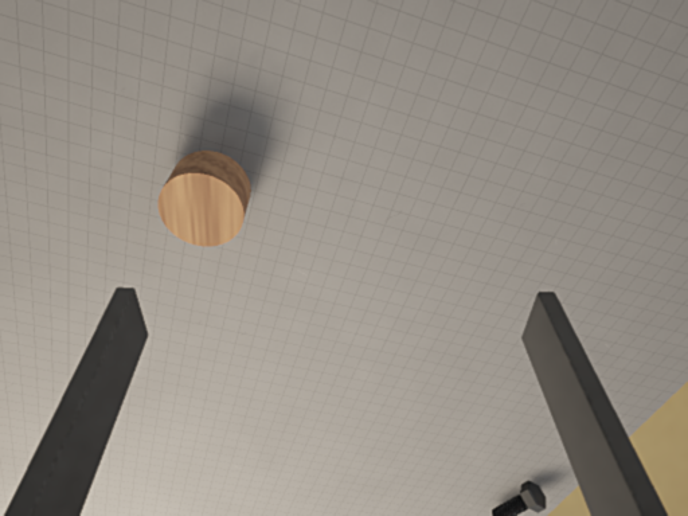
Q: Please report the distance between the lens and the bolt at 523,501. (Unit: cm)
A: 38.0 cm.
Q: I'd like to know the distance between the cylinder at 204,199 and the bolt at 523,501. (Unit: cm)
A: 32.6 cm.
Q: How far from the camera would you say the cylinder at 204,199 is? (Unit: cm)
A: 21.7 cm.
